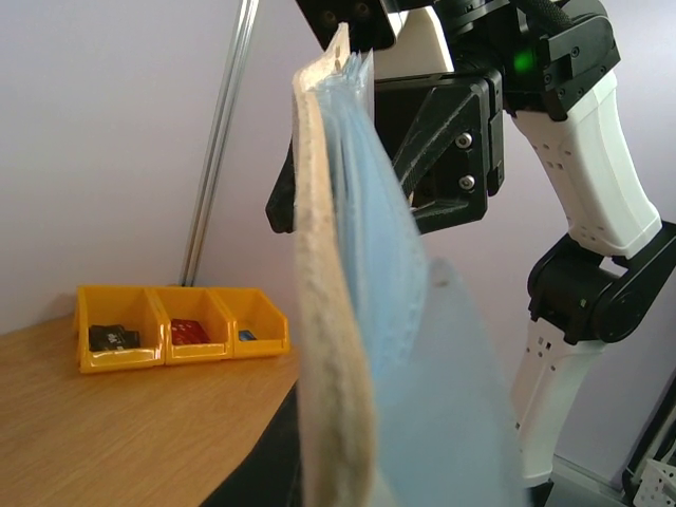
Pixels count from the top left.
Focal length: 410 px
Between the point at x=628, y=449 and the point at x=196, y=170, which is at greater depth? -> the point at x=196, y=170
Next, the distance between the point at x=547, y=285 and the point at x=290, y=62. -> 70 centimetres
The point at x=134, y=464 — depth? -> 51 centimetres
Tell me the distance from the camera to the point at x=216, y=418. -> 63 centimetres
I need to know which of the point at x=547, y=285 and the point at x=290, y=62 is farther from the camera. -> the point at x=290, y=62
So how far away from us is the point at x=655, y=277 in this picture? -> 37 centimetres
